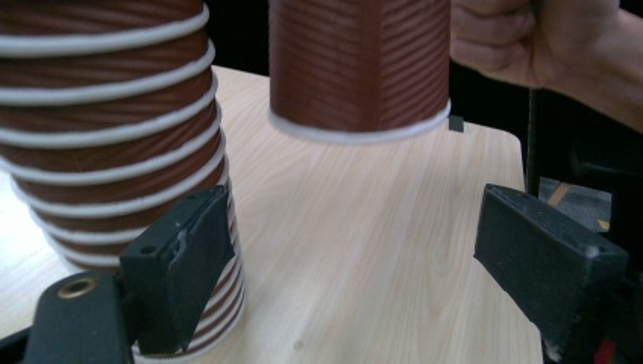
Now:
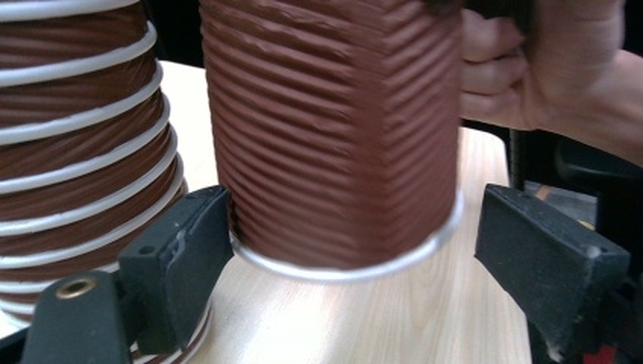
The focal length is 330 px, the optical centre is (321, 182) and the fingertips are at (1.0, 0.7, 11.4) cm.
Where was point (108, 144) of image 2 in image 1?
[179, 142]
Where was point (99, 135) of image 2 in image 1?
[172, 135]
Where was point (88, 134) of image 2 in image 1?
[165, 134]
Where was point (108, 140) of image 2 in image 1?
[179, 138]
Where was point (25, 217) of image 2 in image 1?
[115, 200]
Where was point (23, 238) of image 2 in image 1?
[112, 219]
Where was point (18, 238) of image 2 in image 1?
[108, 219]
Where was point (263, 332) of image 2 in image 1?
[291, 313]
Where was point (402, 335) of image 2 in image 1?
[420, 320]
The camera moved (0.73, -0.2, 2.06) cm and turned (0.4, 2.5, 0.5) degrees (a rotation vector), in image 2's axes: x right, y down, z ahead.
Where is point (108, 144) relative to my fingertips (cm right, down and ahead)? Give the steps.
In image 1: (179, 142)
Lens distortion: small
Corrected for the turn = (179, 142) rotated by (-0.4, -2.5, -0.5) degrees = (161, 145)
Shift in x = 161 - 108 = 53 px
Pixels from centre = 161 - 321 = -160 px
Depth = (focal length · move right - pixels from centre · move ahead) / shift = (330 · 0.73 - (-160) · 2.06) / 53 = (240.9 - (-329.6)) / 53 = 570.5 / 53 = 10.8 cm
Right of the camera = (x - centre x) · depth / focal length = (108 - 321) · 10.8 / 330 = -7.0 cm
Down from the camera = (y - centre y) · depth / focal length = (144 - 182) · 10.8 / 330 = -1.2 cm
From the fingertips = (right, down, depth) - fingertips = (-7.0, -1.2, 10.8) - (1.0, 0.7, 11.4) = (-8.0, -1.9, -0.6) cm
Is that point where the fingertips would close? no
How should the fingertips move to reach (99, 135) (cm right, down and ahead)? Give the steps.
In image 1: (172, 135)
Lens distortion: small
Corrected for the turn = (172, 135) rotated by (-0.4, -2.5, -0.5) degrees = (154, 138)
Shift in x = 154 - 99 = 55 px
Pixels from centre = 154 - 321 = -167 px
Depth = (focal length · move right - pixels from centre · move ahead) / shift = (330 · 0.73 - (-167) · 2.06) / 55 = (240.9 - (-344.02)) / 55 = 584.92 / 55 = 10.6 cm
Right of the camera = (x - centre x) · depth / focal length = (99 - 321) · 10.6 / 330 = -7.1 cm
Down from the camera = (y - centre y) · depth / focal length = (135 - 182) · 10.6 / 330 = -1.5 cm
From the fingertips = (right, down, depth) - fingertips = (-7.1, -1.5, 10.6) - (1.0, 0.7, 11.4) = (-8.1, -2.2, -0.8) cm
Is that point where the fingertips would close? no
